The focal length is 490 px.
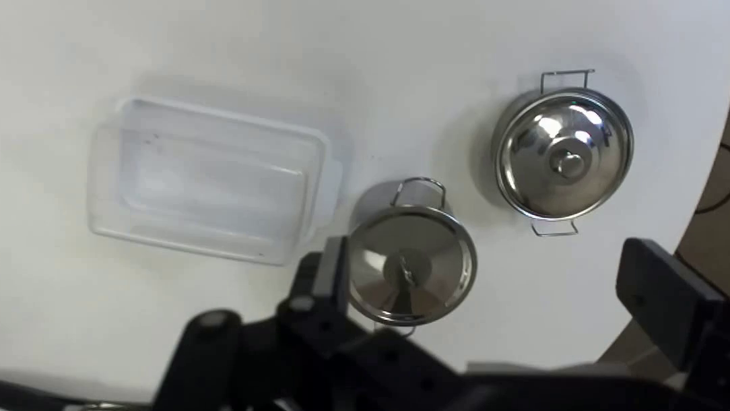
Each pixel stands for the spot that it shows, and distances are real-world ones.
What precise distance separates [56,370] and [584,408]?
53.0 cm

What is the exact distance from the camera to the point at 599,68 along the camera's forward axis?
14.32 inches

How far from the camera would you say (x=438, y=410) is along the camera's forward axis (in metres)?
0.08

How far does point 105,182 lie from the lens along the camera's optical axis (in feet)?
1.35

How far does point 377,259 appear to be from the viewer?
349mm

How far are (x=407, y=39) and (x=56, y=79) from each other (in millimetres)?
268

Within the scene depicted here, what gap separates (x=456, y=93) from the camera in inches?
14.82

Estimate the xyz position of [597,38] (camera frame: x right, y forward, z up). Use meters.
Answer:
(0.172, 0.357, 0.124)

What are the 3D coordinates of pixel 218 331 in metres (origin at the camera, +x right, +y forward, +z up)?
(-0.030, 0.105, -0.026)

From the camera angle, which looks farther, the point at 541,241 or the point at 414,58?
the point at 541,241

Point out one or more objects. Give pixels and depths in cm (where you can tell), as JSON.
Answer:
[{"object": "silver lid", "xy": [549, 179], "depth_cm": 34.9}, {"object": "round white table", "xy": [361, 30], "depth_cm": 36.5}, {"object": "clear plastic container", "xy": [214, 179]}]

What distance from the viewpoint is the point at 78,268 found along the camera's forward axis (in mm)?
443

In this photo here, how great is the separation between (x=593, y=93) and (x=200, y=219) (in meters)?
0.32

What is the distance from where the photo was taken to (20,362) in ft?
1.58

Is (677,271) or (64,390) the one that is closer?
(677,271)

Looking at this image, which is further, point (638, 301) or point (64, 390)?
point (64, 390)

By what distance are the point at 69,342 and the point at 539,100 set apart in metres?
0.46

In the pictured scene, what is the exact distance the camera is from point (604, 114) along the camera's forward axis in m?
0.34
